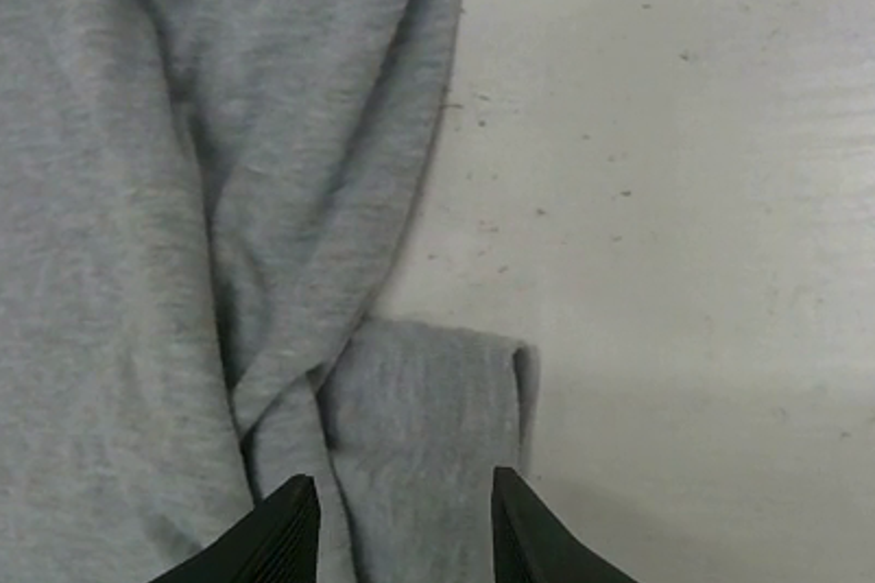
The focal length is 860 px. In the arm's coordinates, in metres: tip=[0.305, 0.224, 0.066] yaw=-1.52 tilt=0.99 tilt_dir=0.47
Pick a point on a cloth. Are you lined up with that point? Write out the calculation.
Cloth: at (125, 86)
Spot straight below the gripper: (509, 467)
Error right in the image ≈ -0.089 m
Error up in the image ≈ 0.091 m
Image right, in the arm's axes = (cos(yaw), sin(yaw)) = (cos(-1.52), sin(-1.52)) = (0.051, -0.999)
Image up, in the arm's axes = (-sin(yaw), cos(yaw)) = (0.999, 0.051)
Move = error right * image right + error up * image up = -0.089 * (0.051, -0.999) + 0.091 * (0.999, 0.051) = (0.086, 0.094) m
New position = tip + move = (0.305, 0.224) + (0.086, 0.094) = (0.391, 0.318) m
Length of the move = sqrt(0.086^2 + 0.094^2) = 0.127 m
Lined up (within 0.02 m)? 0.127 >= 0.02, so no
